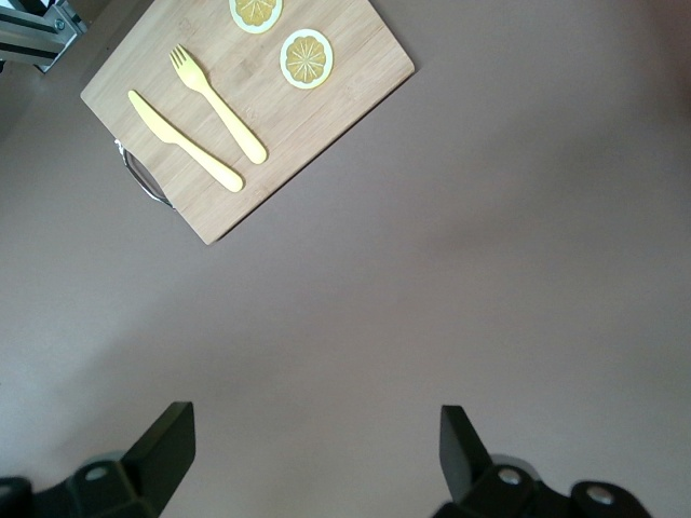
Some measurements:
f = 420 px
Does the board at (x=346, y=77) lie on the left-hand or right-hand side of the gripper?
Right

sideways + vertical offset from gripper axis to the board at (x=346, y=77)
Right 0.011 m, up 0.223 m

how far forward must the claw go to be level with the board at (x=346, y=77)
0.312 m

